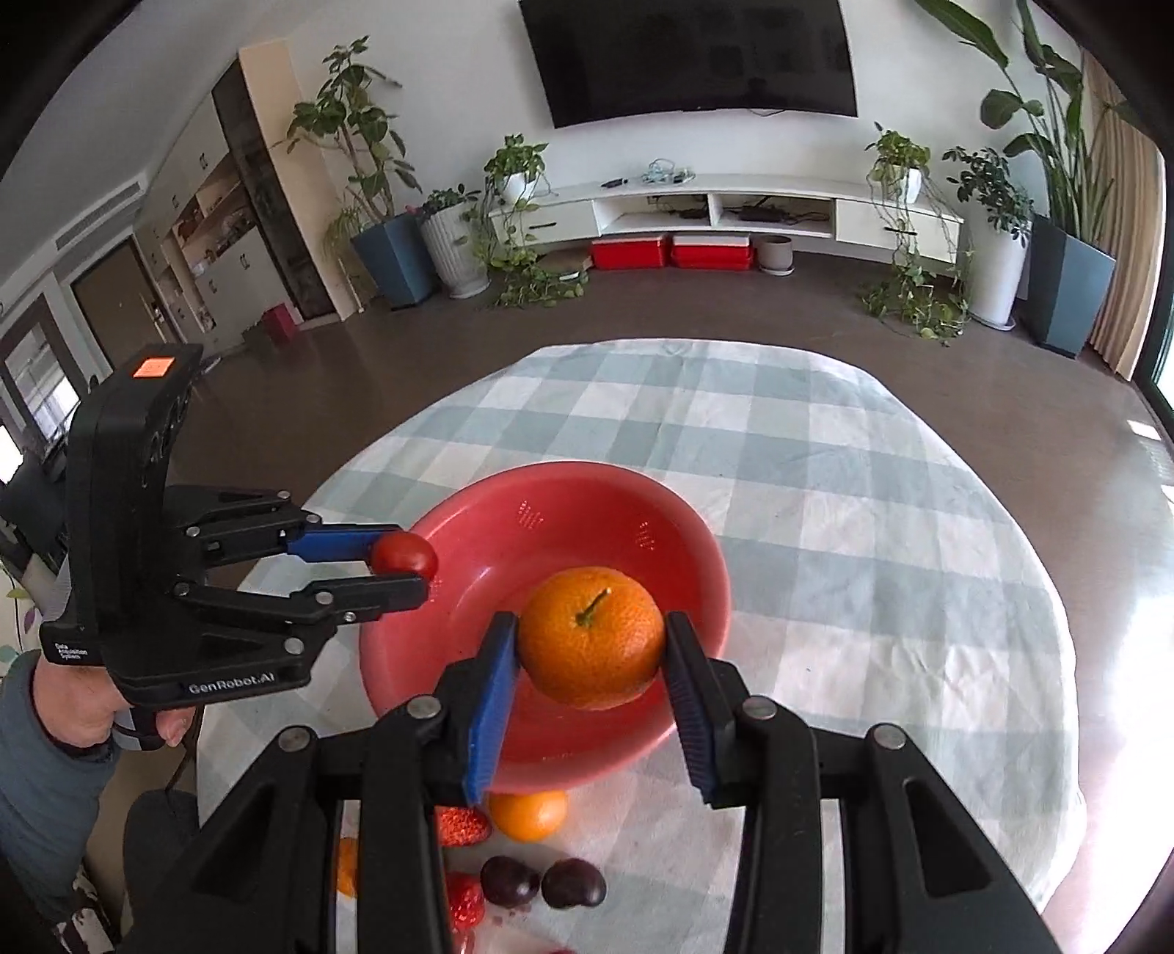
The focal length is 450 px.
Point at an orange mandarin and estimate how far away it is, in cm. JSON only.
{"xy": [591, 635], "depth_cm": 10.2}
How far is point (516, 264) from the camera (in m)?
1.853
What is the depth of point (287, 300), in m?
2.542
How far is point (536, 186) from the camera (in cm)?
170.7
